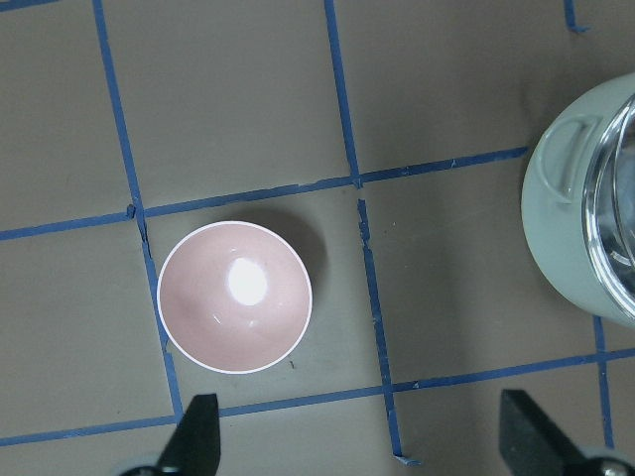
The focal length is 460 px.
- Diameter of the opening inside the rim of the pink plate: 14.5 centimetres
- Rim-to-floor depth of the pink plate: 5.1 centimetres
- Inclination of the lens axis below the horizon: 84°
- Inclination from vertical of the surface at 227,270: 84°
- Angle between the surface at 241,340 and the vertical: 38°
